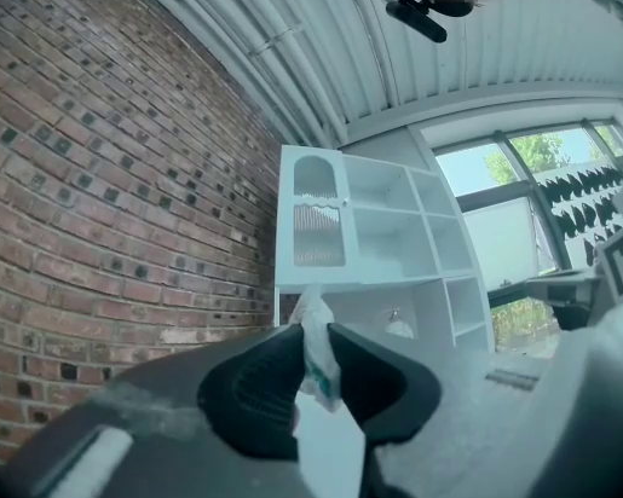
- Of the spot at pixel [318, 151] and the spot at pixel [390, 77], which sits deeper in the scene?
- the spot at pixel [390, 77]
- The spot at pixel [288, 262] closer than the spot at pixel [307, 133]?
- yes
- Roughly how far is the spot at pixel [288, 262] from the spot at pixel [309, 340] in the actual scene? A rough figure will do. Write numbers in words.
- forty-eight centimetres
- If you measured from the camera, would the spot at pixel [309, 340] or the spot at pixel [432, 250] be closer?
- the spot at pixel [309, 340]
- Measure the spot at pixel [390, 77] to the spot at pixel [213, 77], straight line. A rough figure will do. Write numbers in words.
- one hundred thirty-seven centimetres
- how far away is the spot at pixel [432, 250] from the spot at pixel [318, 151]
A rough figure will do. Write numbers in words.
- sixty-nine centimetres
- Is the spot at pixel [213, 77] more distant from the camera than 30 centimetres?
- yes
